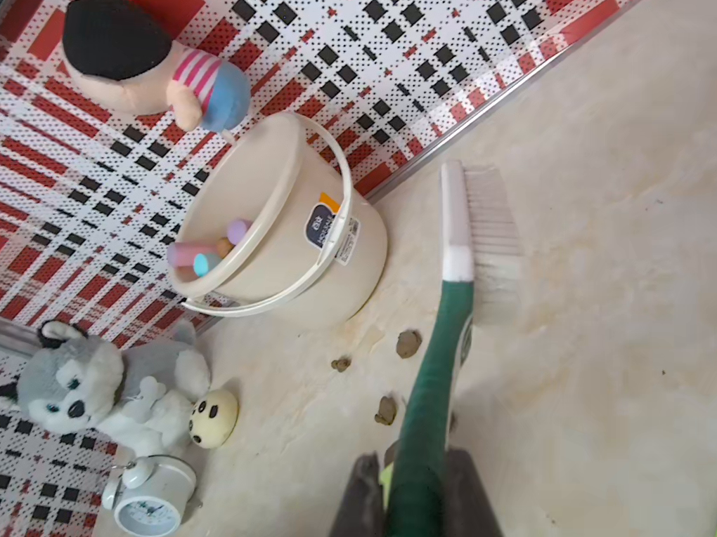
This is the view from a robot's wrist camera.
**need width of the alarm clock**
96 millimetres

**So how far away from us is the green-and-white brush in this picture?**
161 millimetres

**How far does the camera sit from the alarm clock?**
550 millimetres

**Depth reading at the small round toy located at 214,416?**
615 millimetres

